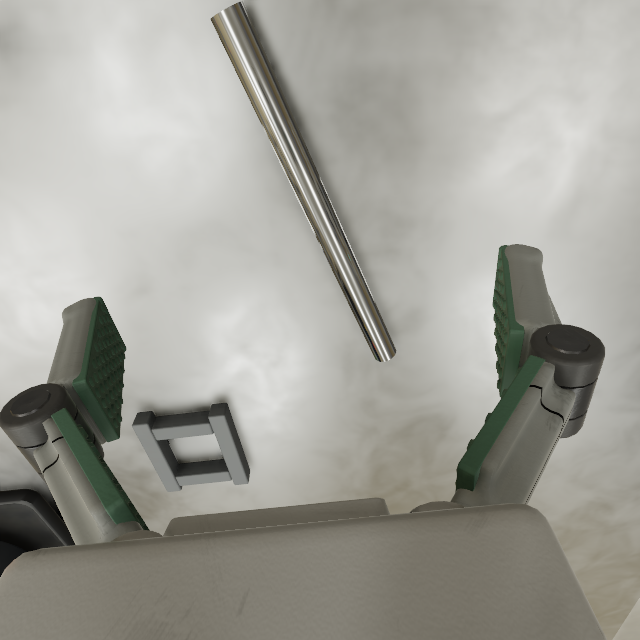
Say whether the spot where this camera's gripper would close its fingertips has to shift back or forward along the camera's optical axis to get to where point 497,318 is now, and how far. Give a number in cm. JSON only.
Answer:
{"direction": "back", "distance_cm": 1.8}

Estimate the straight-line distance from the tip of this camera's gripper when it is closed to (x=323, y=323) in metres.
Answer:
0.203

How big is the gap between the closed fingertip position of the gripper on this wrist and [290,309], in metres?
0.194

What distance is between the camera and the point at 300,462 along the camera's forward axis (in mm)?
462

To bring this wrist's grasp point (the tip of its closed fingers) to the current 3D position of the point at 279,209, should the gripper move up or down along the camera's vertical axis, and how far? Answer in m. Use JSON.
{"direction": "up", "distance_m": 0.070}

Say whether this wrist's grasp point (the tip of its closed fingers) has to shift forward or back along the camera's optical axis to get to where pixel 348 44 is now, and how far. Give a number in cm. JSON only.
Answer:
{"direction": "forward", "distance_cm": 9.2}

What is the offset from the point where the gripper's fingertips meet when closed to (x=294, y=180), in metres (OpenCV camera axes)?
(-0.009, -0.081, 0.117)

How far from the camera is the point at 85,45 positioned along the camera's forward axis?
0.246 meters

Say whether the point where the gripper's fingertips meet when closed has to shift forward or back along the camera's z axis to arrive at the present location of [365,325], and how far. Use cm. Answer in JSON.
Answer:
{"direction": "forward", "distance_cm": 18.2}

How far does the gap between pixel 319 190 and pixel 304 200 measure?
0.012 meters

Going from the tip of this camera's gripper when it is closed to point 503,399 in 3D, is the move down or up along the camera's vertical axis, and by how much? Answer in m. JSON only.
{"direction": "down", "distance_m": 0.024}

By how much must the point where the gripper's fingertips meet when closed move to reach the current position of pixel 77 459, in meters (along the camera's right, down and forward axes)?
(-0.045, 0.038, -0.065)

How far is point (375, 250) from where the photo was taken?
0.324 meters

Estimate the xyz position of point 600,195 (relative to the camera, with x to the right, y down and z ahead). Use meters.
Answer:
(0.198, -0.088, 0.305)

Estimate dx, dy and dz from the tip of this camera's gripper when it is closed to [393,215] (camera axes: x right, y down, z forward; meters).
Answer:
(0.060, -0.067, 0.151)

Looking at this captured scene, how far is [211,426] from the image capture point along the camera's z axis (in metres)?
0.403

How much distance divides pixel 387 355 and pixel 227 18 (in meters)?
0.251

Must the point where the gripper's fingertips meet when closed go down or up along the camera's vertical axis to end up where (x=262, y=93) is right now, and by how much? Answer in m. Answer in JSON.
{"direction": "up", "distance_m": 0.121}

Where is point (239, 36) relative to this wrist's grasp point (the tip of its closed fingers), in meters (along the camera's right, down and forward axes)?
(-0.036, -0.143, 0.072)
